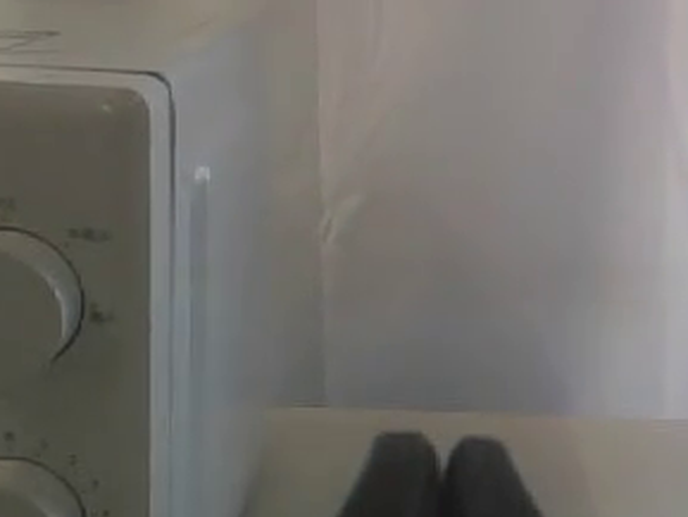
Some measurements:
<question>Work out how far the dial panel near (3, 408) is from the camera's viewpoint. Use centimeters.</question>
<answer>34.5 centimeters</answer>
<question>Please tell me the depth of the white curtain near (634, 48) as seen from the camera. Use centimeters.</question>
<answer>64.6 centimeters</answer>
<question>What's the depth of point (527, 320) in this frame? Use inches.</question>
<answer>27.6 inches</answer>
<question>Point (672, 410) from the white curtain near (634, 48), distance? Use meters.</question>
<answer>0.227 meters</answer>
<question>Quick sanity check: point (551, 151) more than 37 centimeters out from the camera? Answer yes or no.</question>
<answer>yes</answer>
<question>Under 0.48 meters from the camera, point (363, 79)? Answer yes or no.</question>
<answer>no</answer>
